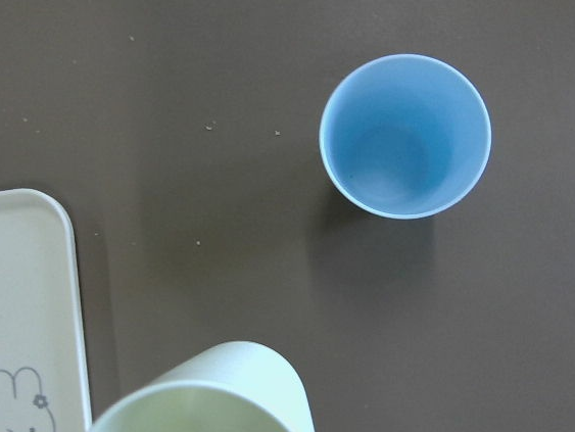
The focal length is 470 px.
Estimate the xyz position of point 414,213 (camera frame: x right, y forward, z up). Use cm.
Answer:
(6.0, 22.4, 0.1)

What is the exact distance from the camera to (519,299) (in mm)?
288

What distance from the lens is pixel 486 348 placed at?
288 millimetres

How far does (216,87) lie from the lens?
0.315 metres

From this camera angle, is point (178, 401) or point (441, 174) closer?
point (178, 401)

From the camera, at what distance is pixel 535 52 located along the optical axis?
293 millimetres

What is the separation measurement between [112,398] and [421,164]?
254 millimetres

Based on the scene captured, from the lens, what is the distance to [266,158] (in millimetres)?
309

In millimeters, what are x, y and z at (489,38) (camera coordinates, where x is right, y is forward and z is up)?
(126, 297, 110)

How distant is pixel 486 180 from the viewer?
29.3cm

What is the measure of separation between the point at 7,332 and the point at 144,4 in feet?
0.808

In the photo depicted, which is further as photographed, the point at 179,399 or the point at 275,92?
the point at 275,92

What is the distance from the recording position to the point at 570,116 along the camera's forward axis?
289 mm

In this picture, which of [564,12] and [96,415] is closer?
[564,12]

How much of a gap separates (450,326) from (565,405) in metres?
0.079

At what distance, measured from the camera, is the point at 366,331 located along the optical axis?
0.297 metres

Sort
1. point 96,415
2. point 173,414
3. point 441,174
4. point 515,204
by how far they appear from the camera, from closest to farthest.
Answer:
point 173,414, point 441,174, point 515,204, point 96,415

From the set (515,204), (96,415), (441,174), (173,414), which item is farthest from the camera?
(96,415)

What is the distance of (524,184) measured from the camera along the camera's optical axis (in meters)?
0.290

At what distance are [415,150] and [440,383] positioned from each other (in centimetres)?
14.4

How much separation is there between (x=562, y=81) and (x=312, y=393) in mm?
247

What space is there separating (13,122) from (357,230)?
253 mm

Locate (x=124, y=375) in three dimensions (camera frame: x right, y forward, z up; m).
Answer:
(-0.110, 0.313, -0.107)
